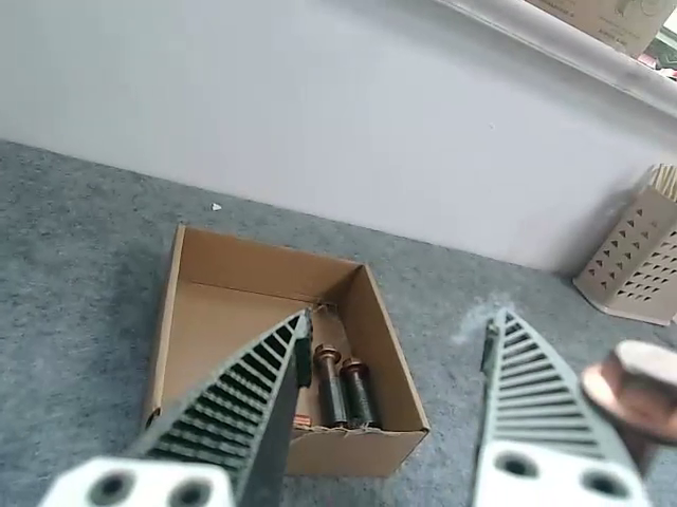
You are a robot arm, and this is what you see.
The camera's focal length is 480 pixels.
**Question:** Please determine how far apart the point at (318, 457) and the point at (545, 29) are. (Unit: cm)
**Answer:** 41.1 cm

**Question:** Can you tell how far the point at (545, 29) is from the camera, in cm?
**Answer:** 43.4 cm

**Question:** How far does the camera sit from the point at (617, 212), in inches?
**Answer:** 24.7 in

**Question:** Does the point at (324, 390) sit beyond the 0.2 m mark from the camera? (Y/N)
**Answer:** Y

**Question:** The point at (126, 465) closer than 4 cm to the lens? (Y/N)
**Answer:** N

